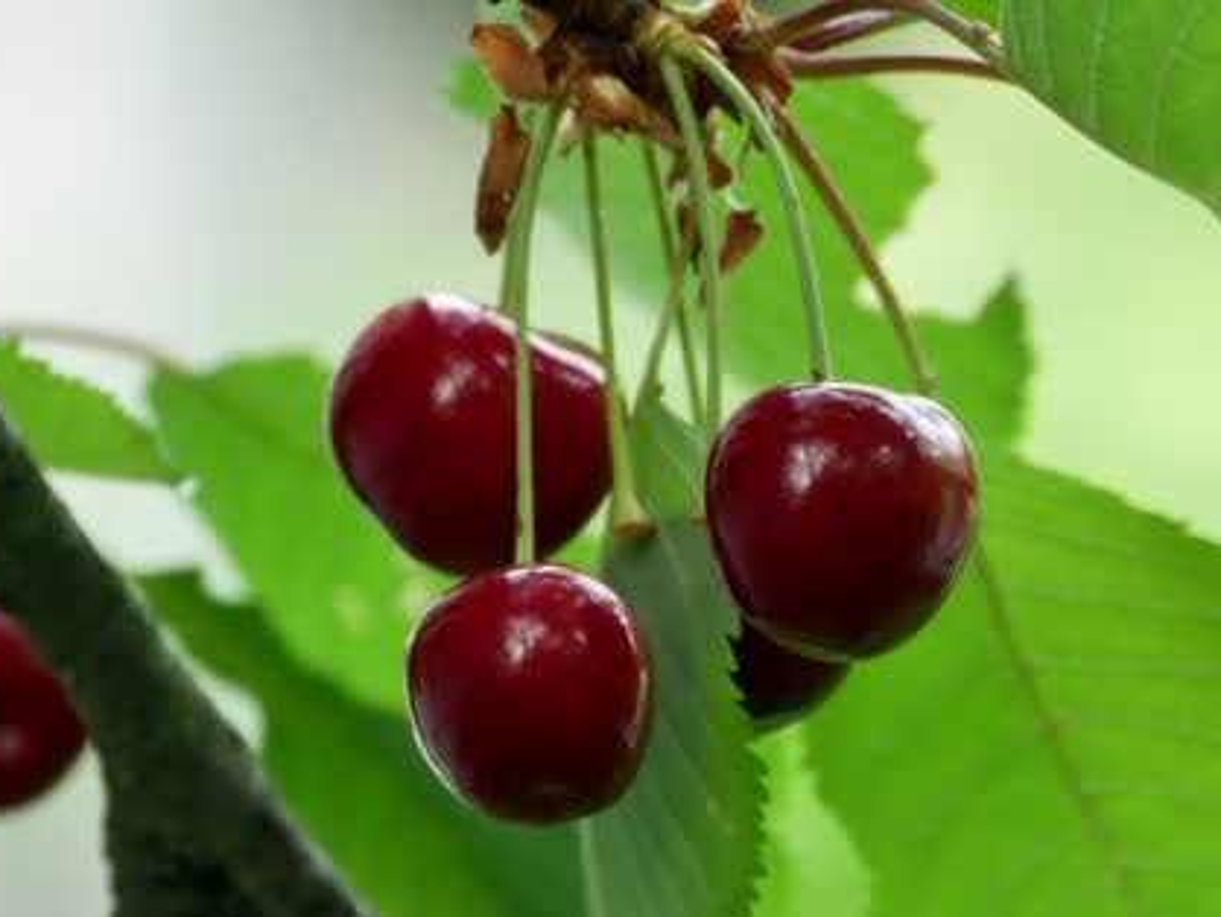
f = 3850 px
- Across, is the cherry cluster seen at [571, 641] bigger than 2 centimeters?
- Yes
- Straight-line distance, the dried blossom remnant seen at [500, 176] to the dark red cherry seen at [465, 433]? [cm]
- My estimate is 2 centimeters.
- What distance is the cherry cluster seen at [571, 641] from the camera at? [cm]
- Around 29 centimeters.
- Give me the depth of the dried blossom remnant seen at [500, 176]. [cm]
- The dried blossom remnant seen at [500, 176] sits about 32 centimeters away.
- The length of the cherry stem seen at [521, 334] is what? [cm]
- Roughly 4 centimeters at its longest.
